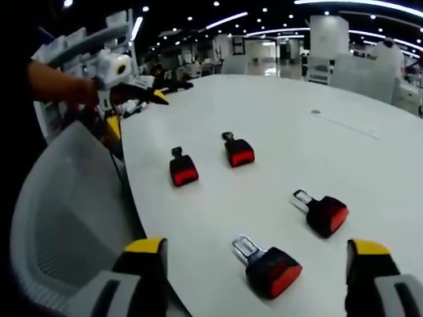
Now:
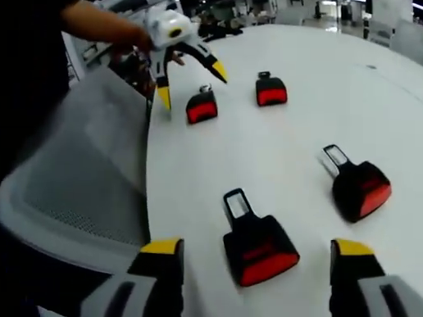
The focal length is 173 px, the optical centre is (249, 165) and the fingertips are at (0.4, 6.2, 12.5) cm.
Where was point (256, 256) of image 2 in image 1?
[277, 272]
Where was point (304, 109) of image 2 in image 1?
[269, 164]
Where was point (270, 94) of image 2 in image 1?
[241, 156]
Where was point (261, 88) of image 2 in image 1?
[232, 152]
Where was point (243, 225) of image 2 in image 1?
[256, 259]
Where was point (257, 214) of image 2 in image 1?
[262, 249]
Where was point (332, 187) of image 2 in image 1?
[306, 219]
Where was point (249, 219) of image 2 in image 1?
[258, 254]
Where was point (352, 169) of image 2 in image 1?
[317, 204]
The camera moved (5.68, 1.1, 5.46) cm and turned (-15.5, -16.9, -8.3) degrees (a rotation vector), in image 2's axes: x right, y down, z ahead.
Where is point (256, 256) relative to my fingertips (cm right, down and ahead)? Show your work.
Match in image 1: (277, 272)
Lens distortion: large, but it mostly cancels out here
Corrected for the turn = (277, 272) rotated by (15.5, 16.9, 8.3) degrees = (314, 227)
Parallax in x = 314 - 256 = 58 px
Pixels from centre = 314 - 249 = 65 px
Depth = (focal length * move right - pixels from centre * move ahead) / parallax = (173 * 5.68 - 65 * 5.46) / 58 = (982.64 - 354.9) / 58 = 627.74 / 58 = 10.8 cm
Right of the camera: about 0.5 cm
Down from the camera: about 6.3 cm
From the fingertips = (right, down, depth) - fingertips = (0.5, 6.3, 10.8) - (0.4, 6.2, 12.5) = (0.1, 0.1, -1.7) cm
Between the fingers? yes
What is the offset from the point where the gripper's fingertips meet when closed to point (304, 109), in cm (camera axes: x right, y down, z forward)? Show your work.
Match in image 1: (269, 164)
Lens distortion: too large to triangulate
Depth by eye: about 25.3 cm
Right of the camera: about 8.7 cm
Down from the camera: about -8.9 cm
From the fingertips = (right, down, depth) - fingertips = (8.7, -8.9, 25.3) - (0.4, 6.2, 12.5) = (8.3, -15.1, 12.8) cm
Between the fingers? no
